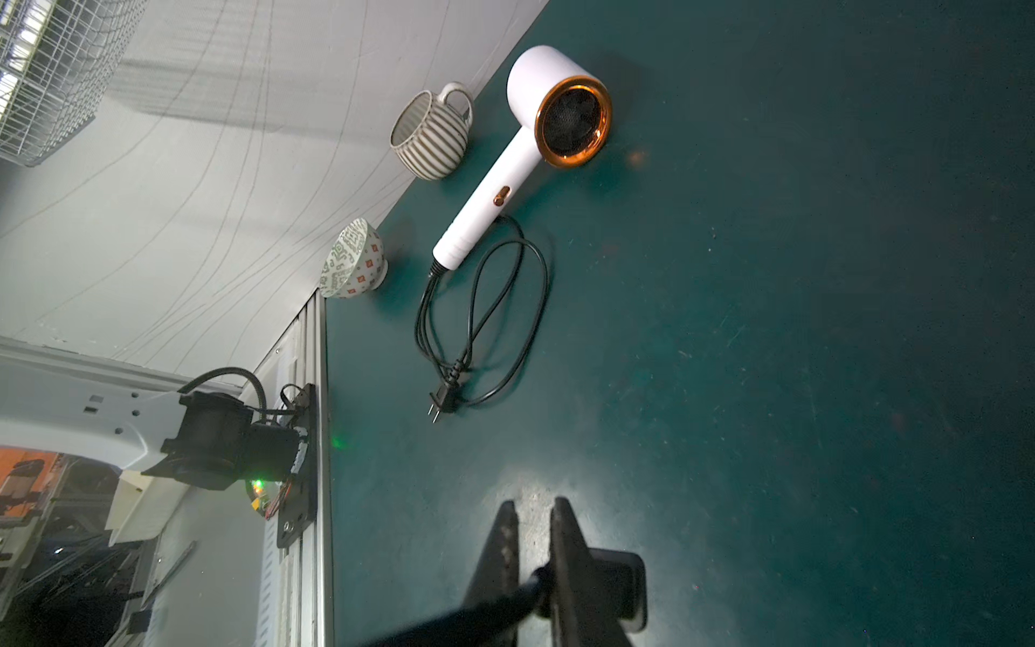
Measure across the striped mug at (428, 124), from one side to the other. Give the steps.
Real span ≈ 11.0 cm
Edge pixels: (402, 112), (467, 144)
Span in pixels = sqrt((467 - 402)^2 + (144 - 112)^2) = 72 px
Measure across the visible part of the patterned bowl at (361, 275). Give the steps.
Real span ≈ 10.2 cm
Edge pixels: (341, 297), (375, 229)
Span in pixels = sqrt((375 - 341)^2 + (297 - 229)^2) = 76 px
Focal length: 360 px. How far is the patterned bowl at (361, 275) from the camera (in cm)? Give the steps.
Depth = focal length * real span / span in pixels = 360 * 10.2 / 76 = 48.3 cm
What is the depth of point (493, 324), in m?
0.370
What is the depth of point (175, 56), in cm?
45.5
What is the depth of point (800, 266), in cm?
22.1
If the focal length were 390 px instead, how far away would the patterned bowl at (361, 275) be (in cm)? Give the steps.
Depth = focal length * real span / span in pixels = 390 * 10.2 / 76 = 52.3 cm
